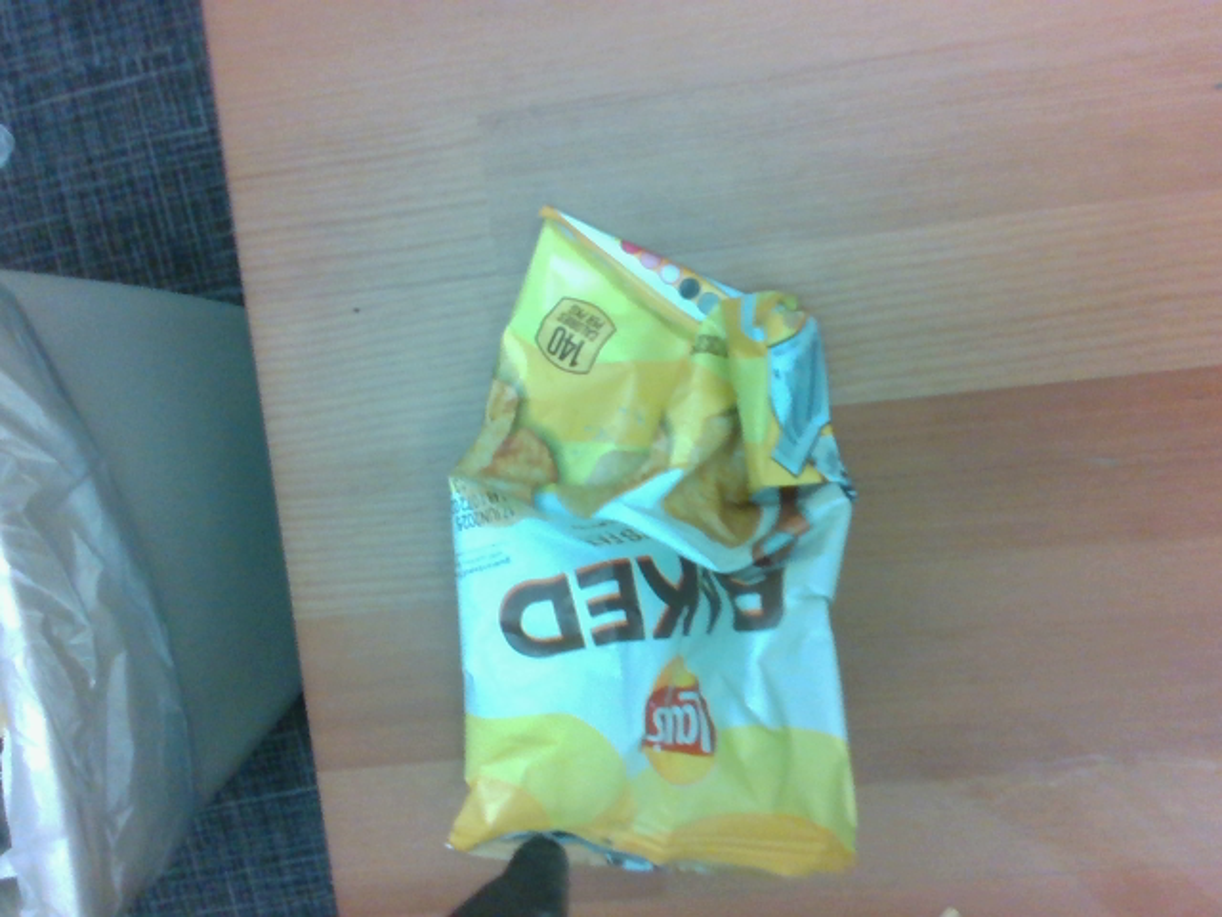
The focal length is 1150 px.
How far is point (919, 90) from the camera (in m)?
0.276
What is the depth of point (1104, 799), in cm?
29.2
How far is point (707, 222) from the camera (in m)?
0.283
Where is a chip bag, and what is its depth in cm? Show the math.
Pixel: (652, 652)
Endpoints: (653, 255), (653, 866)
Apparent size = 866 − 255 = 611 px
Real size ≈ 13.9 cm
Distance from the camera = focal length × real size / apparent size = 1150 × 13.9 / 611 = 26.2 cm
